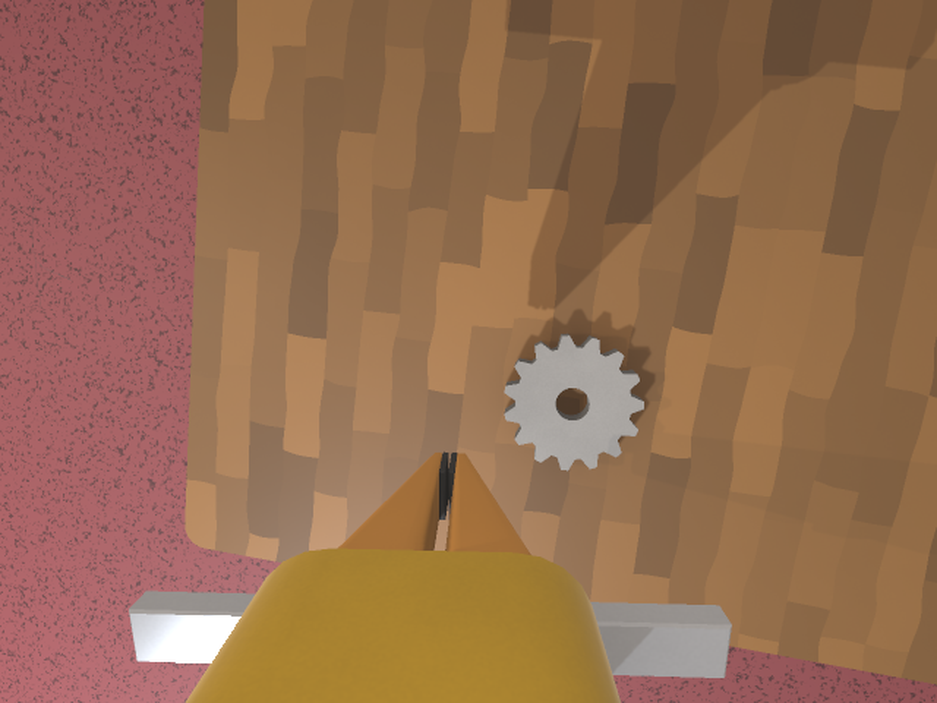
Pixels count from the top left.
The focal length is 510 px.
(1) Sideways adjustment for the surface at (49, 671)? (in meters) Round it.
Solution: Left 0.21 meters.
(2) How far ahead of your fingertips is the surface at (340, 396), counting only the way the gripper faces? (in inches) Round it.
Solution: 2 inches.
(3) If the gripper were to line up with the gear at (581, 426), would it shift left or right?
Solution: Right.
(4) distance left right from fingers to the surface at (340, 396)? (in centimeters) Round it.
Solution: Left 5 centimeters.
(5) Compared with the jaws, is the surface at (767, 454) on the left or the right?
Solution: Right.
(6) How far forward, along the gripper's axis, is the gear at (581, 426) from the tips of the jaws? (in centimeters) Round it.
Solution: 4 centimeters.
